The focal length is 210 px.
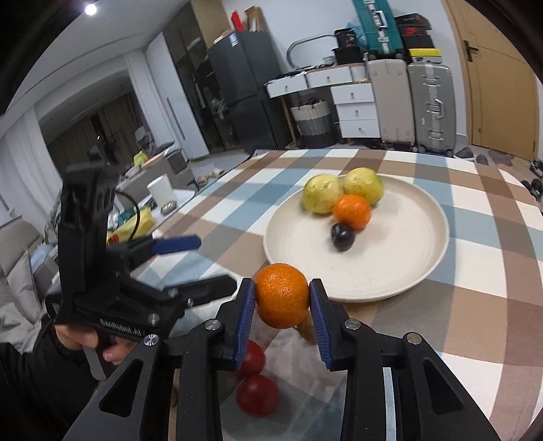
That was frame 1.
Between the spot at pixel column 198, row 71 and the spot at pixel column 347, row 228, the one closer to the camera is the spot at pixel column 347, row 228.
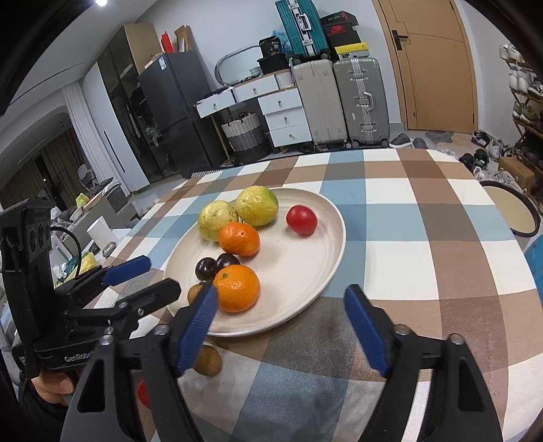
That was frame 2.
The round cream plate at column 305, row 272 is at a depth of 0.18 metres.
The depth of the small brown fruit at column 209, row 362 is 0.12 metres.
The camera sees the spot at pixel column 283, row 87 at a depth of 1.35 metres.
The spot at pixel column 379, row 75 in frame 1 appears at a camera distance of 1.06 metres.
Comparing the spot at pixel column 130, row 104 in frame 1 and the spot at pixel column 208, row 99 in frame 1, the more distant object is the spot at pixel column 130, row 104 in frame 1.
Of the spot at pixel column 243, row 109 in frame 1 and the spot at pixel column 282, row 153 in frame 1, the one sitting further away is the spot at pixel column 243, row 109 in frame 1.
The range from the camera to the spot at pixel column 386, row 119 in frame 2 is 1.24 metres.
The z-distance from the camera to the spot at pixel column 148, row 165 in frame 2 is 2.37 metres.
